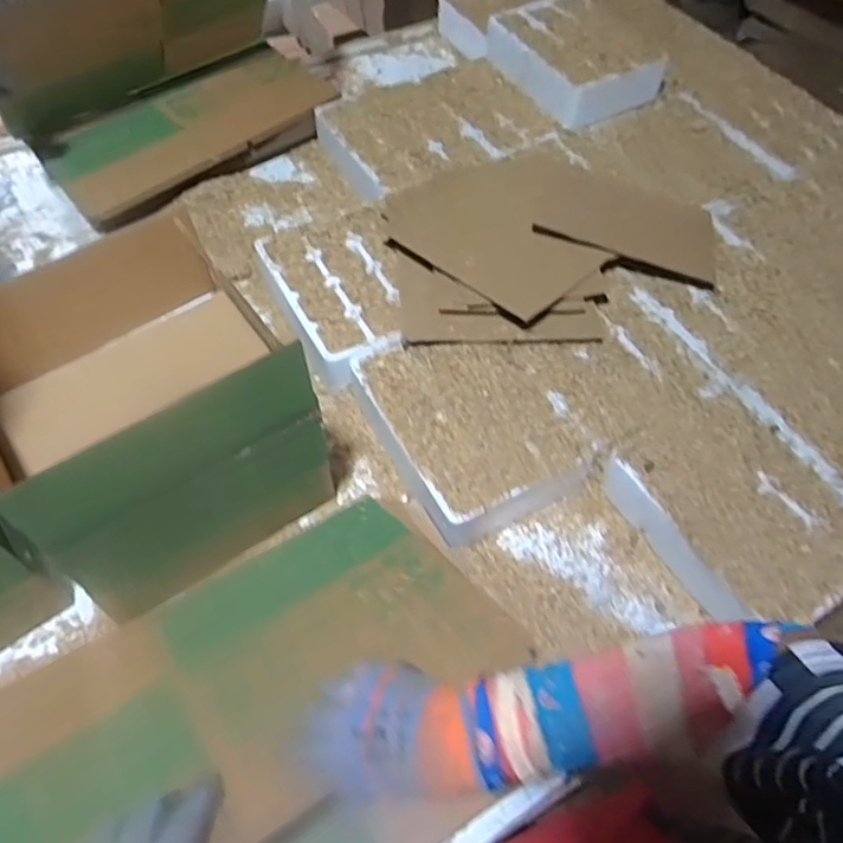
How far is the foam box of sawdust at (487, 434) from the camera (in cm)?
76.9
